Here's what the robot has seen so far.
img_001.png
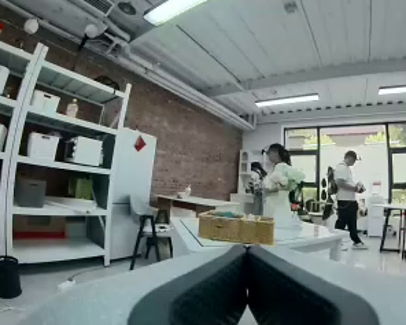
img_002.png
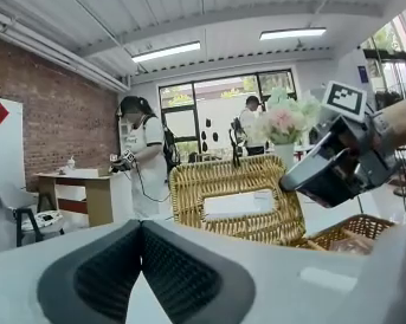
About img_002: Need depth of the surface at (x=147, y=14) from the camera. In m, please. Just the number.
1.99
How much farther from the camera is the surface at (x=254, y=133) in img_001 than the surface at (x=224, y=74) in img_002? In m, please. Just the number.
1.11
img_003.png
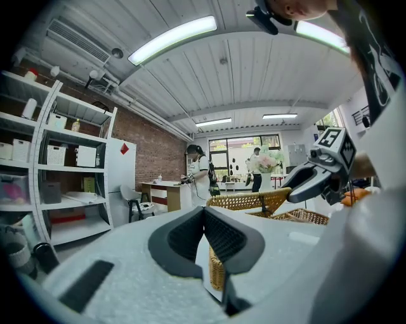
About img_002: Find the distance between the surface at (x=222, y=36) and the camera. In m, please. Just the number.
3.04
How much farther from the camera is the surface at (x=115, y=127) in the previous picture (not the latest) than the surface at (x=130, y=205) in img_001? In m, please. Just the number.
1.89
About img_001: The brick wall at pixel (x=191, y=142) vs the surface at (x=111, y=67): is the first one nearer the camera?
No.
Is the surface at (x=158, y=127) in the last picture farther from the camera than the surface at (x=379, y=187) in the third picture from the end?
No.
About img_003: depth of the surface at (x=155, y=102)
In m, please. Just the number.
2.31
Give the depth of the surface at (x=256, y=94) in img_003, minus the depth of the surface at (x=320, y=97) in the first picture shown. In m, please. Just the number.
-1.80
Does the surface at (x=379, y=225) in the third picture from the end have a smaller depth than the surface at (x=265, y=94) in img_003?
No.
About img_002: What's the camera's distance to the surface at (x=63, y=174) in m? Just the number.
1.61
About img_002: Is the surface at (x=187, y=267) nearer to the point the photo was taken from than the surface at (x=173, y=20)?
Yes.
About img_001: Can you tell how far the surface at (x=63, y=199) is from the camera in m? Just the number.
2.13
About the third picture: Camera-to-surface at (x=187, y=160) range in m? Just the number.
4.73
